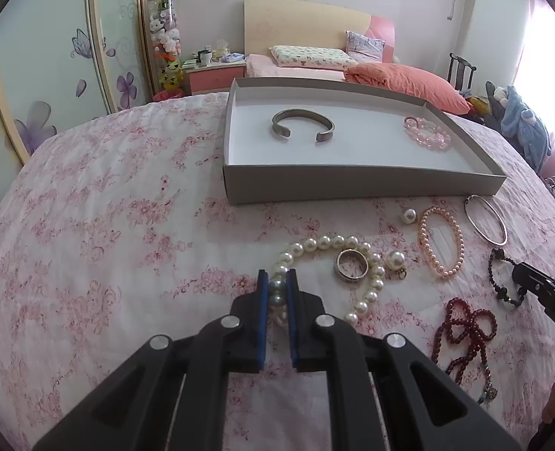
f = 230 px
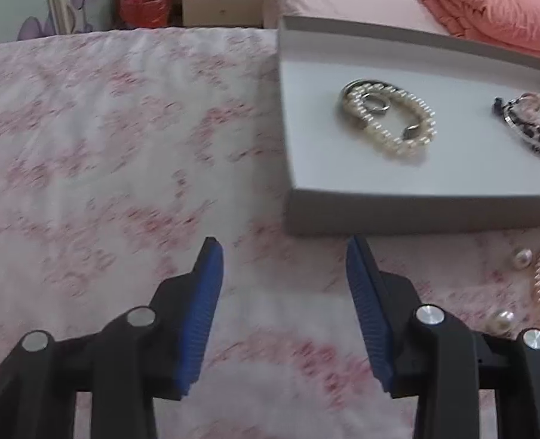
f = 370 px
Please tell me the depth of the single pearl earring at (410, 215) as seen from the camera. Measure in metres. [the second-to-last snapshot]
0.161 meters
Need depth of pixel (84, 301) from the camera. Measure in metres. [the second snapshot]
0.157 meters
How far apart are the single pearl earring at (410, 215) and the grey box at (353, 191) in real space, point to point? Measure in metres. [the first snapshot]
0.051 meters
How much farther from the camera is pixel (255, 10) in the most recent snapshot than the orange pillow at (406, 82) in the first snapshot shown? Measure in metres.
0.778 meters
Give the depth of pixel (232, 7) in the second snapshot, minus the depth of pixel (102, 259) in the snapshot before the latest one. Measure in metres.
1.533 meters
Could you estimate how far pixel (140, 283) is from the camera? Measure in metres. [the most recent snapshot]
0.167 meters
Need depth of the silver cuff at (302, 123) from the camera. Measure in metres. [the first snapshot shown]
0.246 meters
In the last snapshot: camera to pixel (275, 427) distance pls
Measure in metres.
0.132 meters
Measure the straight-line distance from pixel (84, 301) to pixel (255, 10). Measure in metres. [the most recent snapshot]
1.890 meters
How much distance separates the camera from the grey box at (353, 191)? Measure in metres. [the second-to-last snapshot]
0.167 meters
